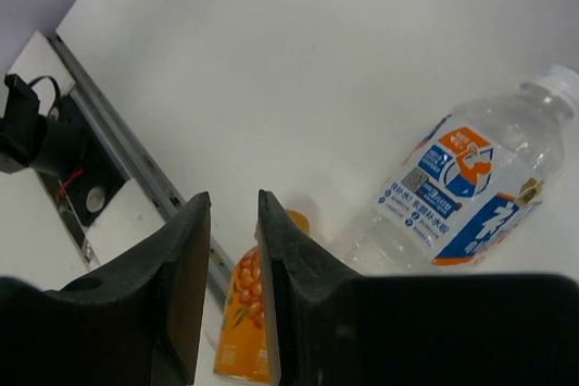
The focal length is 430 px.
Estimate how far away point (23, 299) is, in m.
0.038
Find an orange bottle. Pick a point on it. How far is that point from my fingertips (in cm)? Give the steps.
Where the fingertips would meet: pixel (233, 201), depth: about 14.9 cm
Orange bottle: pixel (246, 316), depth: about 27.0 cm
Ahead = object depth - fingertip depth = 27.0 - 14.9 = 12.1 cm
Right of the fingertips: about 0.4 cm
Down from the fingertips: about 8.8 cm
Distance = sqrt(ahead^2 + right^2 + down^2) = sqrt(12.1^2 + 0.4^2 + 8.8^2) = 15.0 cm
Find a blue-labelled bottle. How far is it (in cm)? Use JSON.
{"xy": [464, 175], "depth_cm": 22.9}
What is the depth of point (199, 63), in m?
0.465
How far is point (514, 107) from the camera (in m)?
0.236
